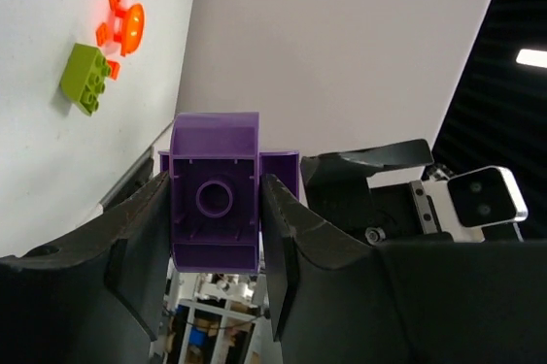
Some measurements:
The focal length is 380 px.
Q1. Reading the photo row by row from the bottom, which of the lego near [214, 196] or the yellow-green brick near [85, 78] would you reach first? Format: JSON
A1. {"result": "the lego"}

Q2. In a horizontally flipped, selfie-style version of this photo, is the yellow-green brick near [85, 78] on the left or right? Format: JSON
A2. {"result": "right"}

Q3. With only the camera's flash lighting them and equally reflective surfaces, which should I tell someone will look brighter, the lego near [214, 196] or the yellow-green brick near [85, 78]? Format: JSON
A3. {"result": "the lego"}

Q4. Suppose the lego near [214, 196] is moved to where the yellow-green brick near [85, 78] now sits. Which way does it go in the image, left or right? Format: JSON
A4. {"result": "left"}

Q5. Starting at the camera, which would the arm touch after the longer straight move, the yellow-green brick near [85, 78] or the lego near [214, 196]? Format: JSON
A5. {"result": "the yellow-green brick"}

